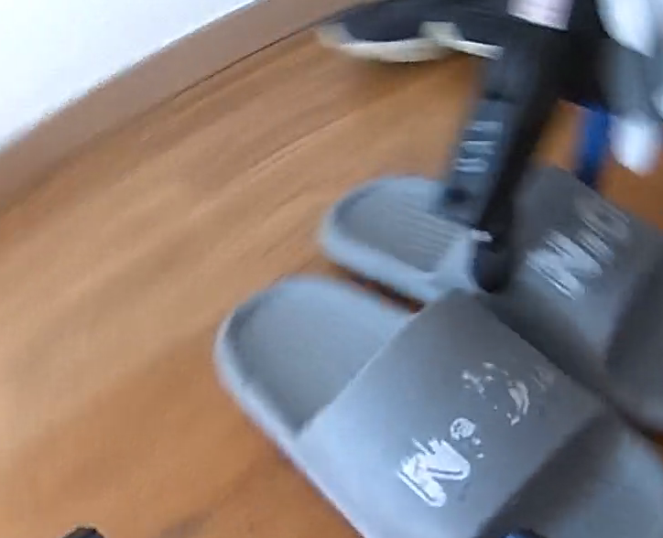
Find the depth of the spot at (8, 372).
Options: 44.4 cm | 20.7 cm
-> 44.4 cm
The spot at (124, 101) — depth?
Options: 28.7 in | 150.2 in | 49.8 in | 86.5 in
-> 28.7 in
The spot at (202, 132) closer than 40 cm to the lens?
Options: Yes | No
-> No
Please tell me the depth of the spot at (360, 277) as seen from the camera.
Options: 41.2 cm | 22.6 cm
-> 41.2 cm
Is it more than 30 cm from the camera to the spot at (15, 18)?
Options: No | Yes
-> Yes
